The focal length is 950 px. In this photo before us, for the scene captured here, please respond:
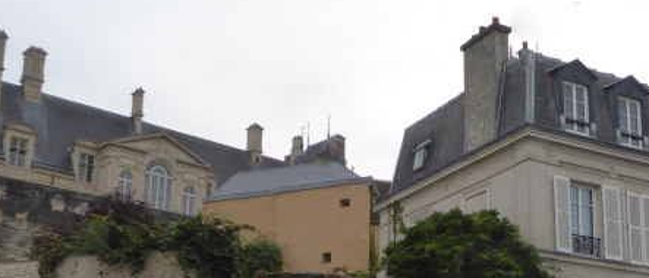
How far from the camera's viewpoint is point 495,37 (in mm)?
17314

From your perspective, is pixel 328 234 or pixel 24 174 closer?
pixel 328 234

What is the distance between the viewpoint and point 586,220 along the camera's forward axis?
15708mm

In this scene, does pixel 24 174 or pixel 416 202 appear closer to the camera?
pixel 416 202

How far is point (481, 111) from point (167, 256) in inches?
241

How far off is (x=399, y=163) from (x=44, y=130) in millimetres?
22959

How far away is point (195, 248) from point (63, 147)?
2472 centimetres

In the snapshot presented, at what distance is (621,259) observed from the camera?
15.6 m

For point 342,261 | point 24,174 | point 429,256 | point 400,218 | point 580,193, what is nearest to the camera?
point 429,256

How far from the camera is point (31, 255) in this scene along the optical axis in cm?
1762

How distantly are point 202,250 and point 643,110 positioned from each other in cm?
825

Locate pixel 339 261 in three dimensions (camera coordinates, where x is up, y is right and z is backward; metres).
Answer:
(-3.10, 0.37, -23.95)

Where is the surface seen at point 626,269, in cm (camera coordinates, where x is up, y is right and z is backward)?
(-216, 498, -1554)

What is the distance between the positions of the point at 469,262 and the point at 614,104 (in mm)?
5001

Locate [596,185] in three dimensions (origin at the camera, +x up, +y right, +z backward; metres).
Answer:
(-0.78, 4.58, -15.87)

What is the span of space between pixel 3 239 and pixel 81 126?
16.4 meters

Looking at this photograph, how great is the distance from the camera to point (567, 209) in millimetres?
15312

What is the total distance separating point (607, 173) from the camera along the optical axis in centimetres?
1600

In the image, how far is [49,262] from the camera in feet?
55.2

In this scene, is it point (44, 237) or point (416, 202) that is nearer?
point (416, 202)

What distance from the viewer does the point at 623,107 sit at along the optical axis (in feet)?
55.7

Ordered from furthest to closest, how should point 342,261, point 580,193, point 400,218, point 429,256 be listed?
point 342,261
point 400,218
point 580,193
point 429,256

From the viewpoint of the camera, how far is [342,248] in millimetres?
24034
